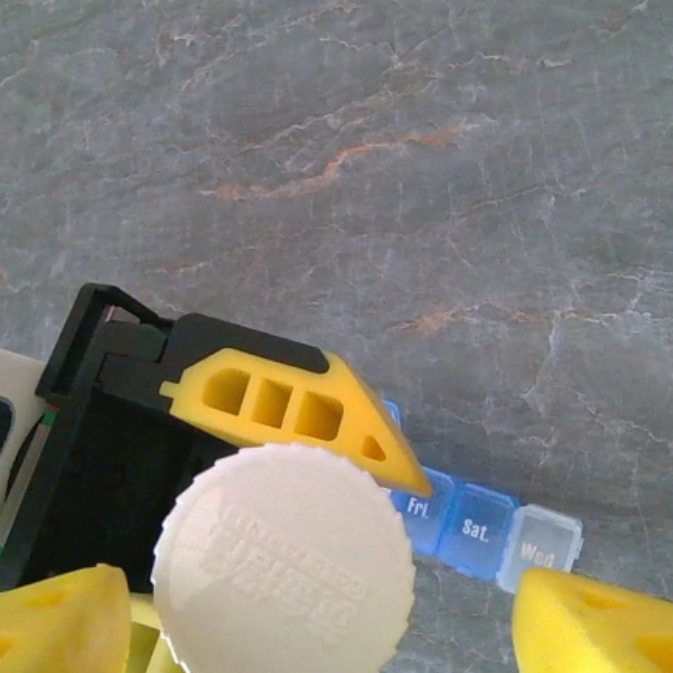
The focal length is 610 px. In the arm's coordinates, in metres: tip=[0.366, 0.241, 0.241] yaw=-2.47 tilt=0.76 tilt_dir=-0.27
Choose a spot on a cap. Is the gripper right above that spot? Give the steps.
Cap: pixel (285, 571)
Going straight down, the gripper lands at: (322, 596)
Gap right in the picture ≈ -0.003 m
Gap up in the picture ≈ 0.005 m
Picture right, in the arm's axes = (cos(yaw), sin(yaw)) = (cos(-2.47), sin(-2.47)) = (-0.783, -0.622)
Picture up, in the arm's axes = (-sin(yaw), cos(yaw)) = (0.622, -0.783)
Move = gap right * picture right + gap up * picture up = -0.003 * (-0.783, -0.622) + 0.005 * (0.622, -0.783) = (0.005, -0.002) m
Target = tip + move = (0.366, 0.241) + (0.005, -0.002) = (0.371, 0.239) m
Distance to move = sqrt(0.005^2 + (-0.002)^2) = 0.005 m
Lined up (within 0.02 m)? 0.005 < 0.02, so yes
